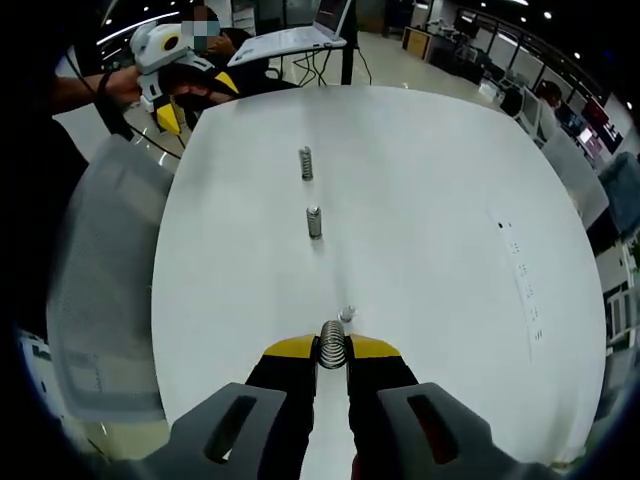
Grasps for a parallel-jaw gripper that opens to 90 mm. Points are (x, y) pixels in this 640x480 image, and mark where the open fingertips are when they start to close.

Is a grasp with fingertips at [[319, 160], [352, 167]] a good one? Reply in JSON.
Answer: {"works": false, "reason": "misses"}

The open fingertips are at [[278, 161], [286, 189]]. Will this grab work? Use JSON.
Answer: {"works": false, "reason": "misses"}

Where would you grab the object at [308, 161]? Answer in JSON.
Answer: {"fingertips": [[296, 179], [316, 153]]}

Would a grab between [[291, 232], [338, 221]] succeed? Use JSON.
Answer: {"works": true}

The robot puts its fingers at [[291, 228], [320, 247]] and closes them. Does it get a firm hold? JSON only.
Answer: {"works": false, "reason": "slips"}

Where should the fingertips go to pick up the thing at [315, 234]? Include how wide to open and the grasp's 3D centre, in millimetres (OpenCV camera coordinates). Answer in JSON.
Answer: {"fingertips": [[302, 224], [326, 223]], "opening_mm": 28, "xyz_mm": [-16, -24, 245]}

